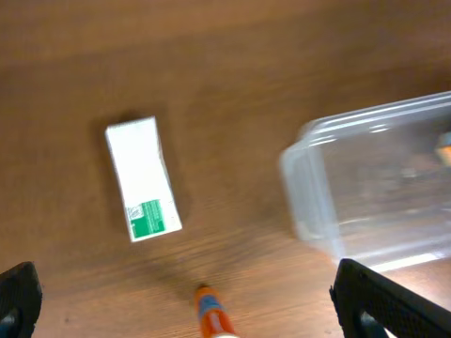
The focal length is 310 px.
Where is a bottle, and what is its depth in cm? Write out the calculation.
Location: (209, 301)
Opposite edges: (199, 321), (224, 309)
Size in pixels = √((224 − 199)² + (321 − 309)²) = 28 px
Physical size ≈ 2.4 cm
Depth = focal length × physical size / size in pixels = 310 × 2.4 / 28 = 26.6 cm
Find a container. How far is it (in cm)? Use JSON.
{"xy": [390, 209], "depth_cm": 34.9}
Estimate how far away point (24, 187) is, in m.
0.335
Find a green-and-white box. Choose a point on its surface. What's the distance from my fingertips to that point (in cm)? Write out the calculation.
Where the fingertips would meet: pixel (186, 277), depth ≈ 9.5 cm
Green-and-white box: pixel (133, 139), depth ≈ 31.5 cm
Forward = object depth − fingertip depth = 31.5 − 9.5 = 22.0 cm
Right of the fingertips ≈ -5.6 cm
Down from the fingertips ≈ -6.5 cm
Total distance = √(forward² + right² + down²) = √(22.0² + (-5.6)² + (-6.5)²) = 23.6 cm
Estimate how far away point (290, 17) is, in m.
0.370
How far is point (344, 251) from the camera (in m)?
0.342
